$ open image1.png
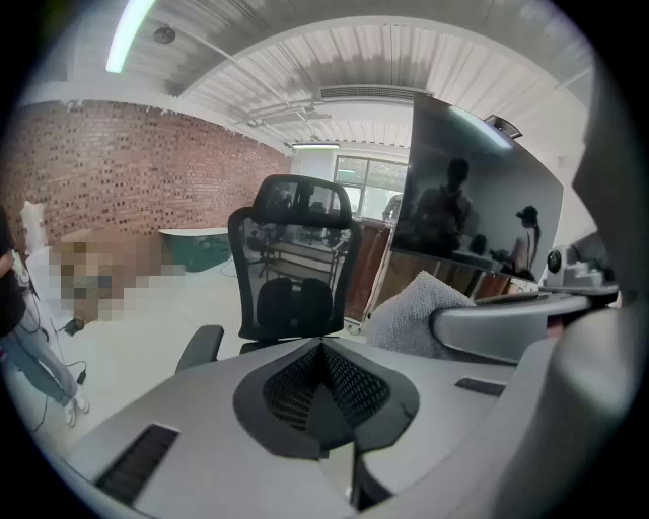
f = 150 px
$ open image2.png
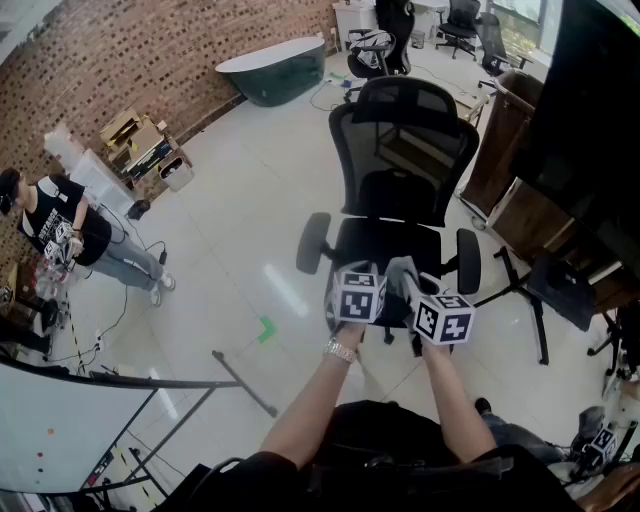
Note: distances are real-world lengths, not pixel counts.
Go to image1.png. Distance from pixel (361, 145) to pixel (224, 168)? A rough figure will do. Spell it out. Three hundred fifteen centimetres
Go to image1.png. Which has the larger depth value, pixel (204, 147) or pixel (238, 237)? Pixel (204, 147)
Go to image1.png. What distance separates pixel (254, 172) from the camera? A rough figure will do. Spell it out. Three hundred one centimetres
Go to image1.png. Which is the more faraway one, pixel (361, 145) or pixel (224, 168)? Pixel (361, 145)
